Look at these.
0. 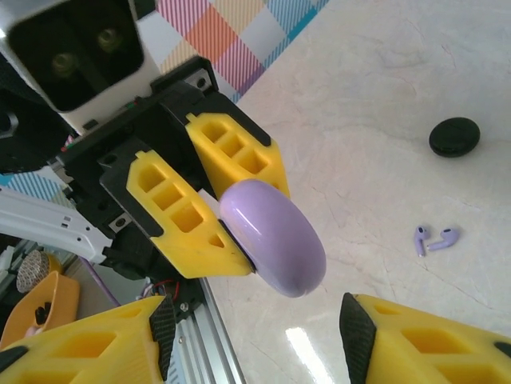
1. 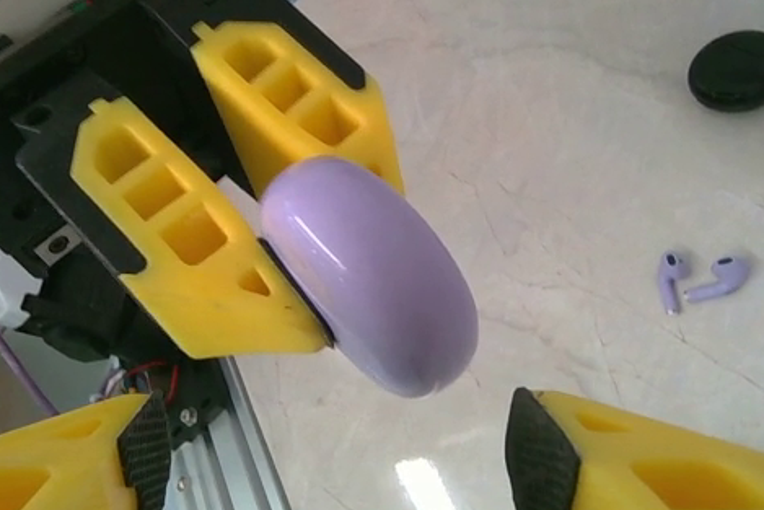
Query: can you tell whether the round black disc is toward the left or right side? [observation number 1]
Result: Right
